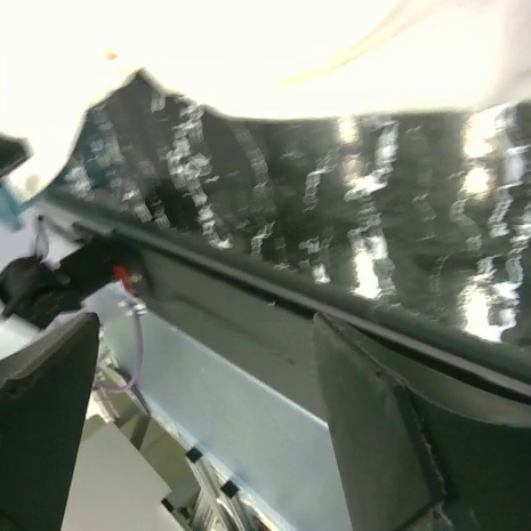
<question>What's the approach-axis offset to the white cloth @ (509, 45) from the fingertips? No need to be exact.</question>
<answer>7 cm.</answer>
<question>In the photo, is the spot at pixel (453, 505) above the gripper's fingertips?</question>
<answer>No.</answer>
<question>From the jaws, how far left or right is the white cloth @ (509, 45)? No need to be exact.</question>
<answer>Just about 11 cm to the right.</answer>
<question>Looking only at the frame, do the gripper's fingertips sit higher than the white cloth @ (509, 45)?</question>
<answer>No.</answer>
